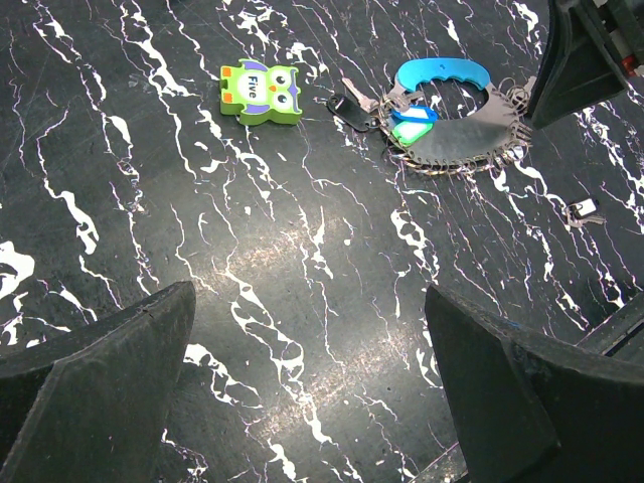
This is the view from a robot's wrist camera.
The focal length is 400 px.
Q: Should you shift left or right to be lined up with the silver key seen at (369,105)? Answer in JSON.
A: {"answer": "right"}
